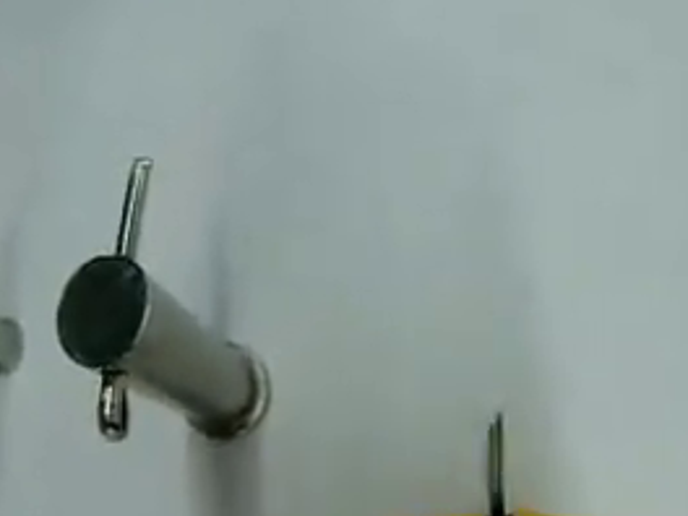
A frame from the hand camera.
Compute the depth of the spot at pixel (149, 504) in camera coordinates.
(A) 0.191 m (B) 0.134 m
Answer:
(B)
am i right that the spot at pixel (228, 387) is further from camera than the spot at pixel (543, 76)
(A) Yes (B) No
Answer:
(B)
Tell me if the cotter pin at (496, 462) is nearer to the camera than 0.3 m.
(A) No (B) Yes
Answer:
(B)
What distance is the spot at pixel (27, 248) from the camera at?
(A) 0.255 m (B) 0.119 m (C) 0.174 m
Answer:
(C)
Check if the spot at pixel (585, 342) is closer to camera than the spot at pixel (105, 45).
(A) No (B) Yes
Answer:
(B)
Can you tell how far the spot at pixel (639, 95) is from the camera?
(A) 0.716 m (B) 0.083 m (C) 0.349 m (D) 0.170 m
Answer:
(D)
